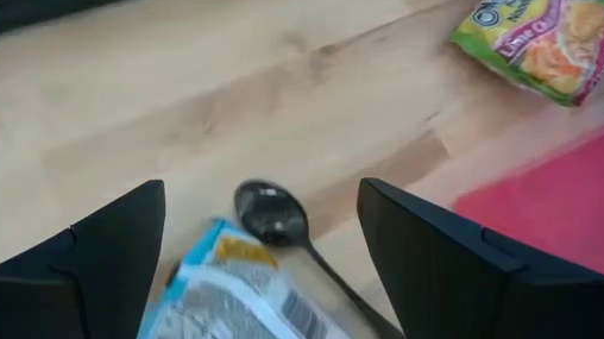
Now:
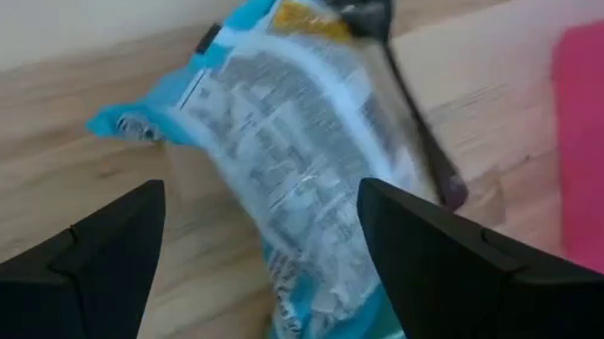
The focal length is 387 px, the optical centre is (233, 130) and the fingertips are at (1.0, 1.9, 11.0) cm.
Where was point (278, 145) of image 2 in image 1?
out of view
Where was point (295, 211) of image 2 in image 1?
out of view
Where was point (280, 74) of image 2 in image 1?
[213, 298]
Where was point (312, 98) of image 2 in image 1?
[236, 312]
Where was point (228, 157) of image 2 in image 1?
out of view
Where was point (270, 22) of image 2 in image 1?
[213, 254]
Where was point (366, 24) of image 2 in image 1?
[291, 234]
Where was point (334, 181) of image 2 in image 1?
out of view
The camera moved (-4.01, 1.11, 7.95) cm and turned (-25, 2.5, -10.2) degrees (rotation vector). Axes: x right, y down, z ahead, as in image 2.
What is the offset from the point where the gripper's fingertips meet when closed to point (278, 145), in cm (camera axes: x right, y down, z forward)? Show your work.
Match in image 1: out of view, so can't triangulate
Depth ~ 14.0 cm
Right of the camera = (x - centre x) * depth / focal length = (278 - 233) * 14.0 / 387 = 1.6 cm
Down from the camera = (y - centre y) * depth / focal length = (145 - 130) * 14.0 / 387 = 0.5 cm
From the fingertips = (right, down, depth) - fingertips = (1.6, 0.5, 14.0) - (1.0, 1.9, 11.0) = (0.6, -1.4, 3.0) cm
Would the fingertips close on that exact spot? no
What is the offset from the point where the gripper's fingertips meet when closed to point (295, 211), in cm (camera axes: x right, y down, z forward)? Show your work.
Match in image 1: out of view, so can't triangulate
Depth ~ 14.3 cm
Right of the camera = (x - centre x) * depth / focal length = (295 - 233) * 14.3 / 387 = 2.3 cm
Down from the camera = (y - centre y) * depth / focal length = (211 - 130) * 14.3 / 387 = 3.0 cm
From the fingertips = (right, down, depth) - fingertips = (2.3, 3.0, 14.3) - (1.0, 1.9, 11.0) = (1.3, 1.1, 3.3) cm
Would the fingertips close on that exact spot? no
